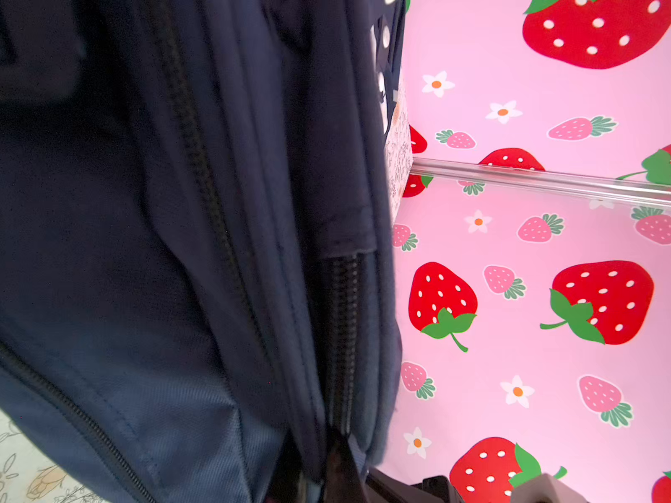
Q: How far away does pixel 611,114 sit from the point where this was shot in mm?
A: 552 millimetres
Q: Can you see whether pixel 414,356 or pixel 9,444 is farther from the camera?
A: pixel 414,356
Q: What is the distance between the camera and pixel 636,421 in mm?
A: 585 millimetres
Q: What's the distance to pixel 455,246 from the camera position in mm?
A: 784 millimetres
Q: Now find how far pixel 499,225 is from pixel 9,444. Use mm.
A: 882 millimetres
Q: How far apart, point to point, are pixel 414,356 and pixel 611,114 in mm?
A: 599 millimetres
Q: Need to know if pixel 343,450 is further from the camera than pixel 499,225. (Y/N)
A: N
